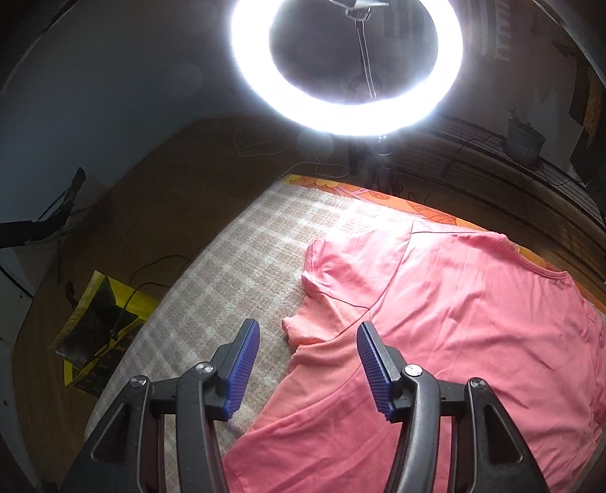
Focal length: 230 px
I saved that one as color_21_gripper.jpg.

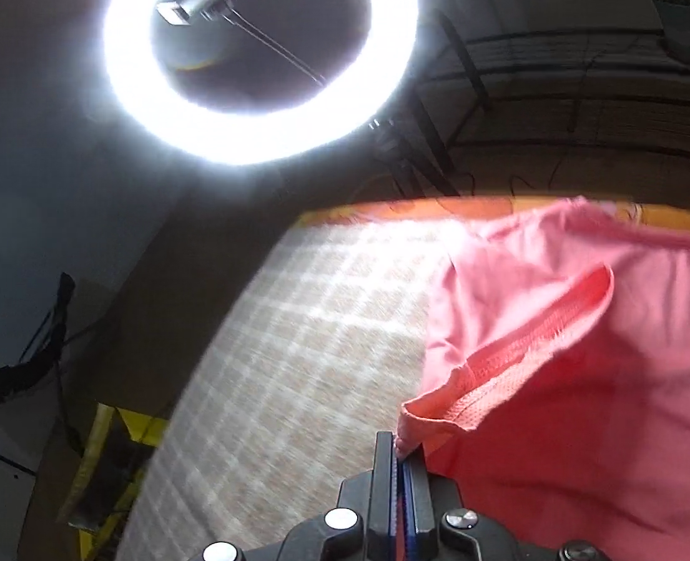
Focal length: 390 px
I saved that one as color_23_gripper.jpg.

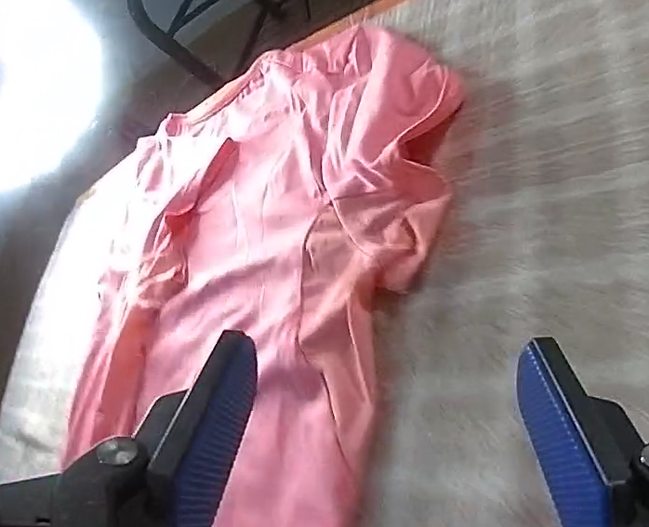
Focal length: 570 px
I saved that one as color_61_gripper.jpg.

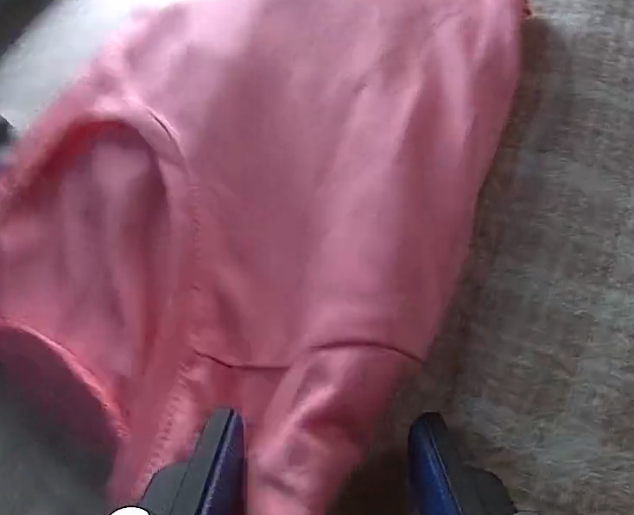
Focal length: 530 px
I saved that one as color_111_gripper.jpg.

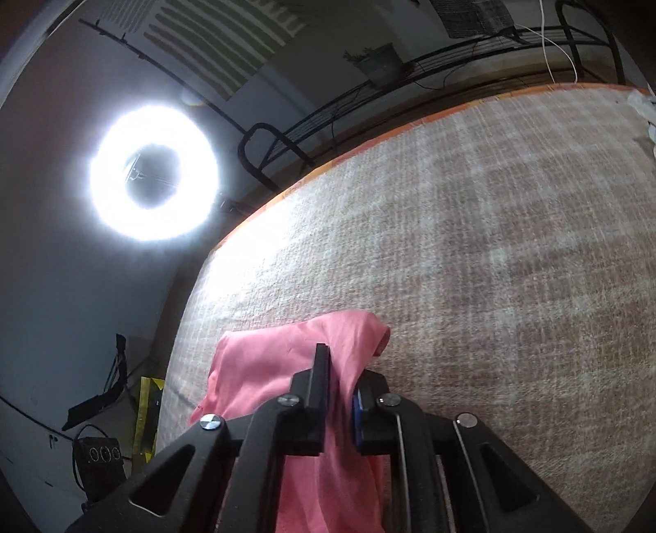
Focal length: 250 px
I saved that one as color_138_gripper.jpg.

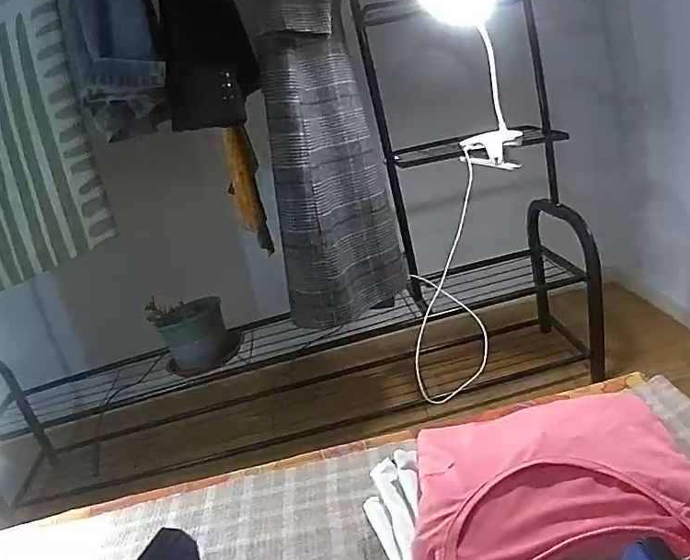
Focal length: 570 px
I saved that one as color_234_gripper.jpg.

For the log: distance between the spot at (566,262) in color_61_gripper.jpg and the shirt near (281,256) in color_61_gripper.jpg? 16.8cm
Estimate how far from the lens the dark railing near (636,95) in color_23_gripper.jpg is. 70.6cm
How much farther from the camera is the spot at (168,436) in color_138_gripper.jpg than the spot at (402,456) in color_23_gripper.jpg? 27.6cm
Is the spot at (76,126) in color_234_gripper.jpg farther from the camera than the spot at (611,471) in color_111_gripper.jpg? yes
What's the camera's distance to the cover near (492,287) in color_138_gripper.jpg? 13.1cm
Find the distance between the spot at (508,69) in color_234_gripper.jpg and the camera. 127.6cm
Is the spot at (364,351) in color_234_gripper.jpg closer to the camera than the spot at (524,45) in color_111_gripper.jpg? no
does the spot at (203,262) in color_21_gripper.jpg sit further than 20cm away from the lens yes
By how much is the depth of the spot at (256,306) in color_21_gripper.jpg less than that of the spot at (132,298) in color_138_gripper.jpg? 162.5cm
